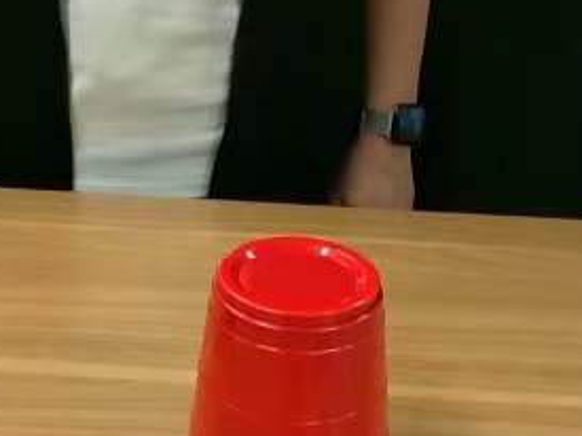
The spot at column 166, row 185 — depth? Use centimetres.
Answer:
about 70.8 cm
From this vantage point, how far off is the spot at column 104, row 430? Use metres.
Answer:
about 0.395 m
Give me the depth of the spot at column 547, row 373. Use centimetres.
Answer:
about 46.0 cm
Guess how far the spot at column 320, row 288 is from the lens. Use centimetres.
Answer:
about 30.3 cm
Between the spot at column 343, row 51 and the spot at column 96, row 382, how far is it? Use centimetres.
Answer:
about 36.7 cm
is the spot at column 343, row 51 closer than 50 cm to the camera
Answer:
no
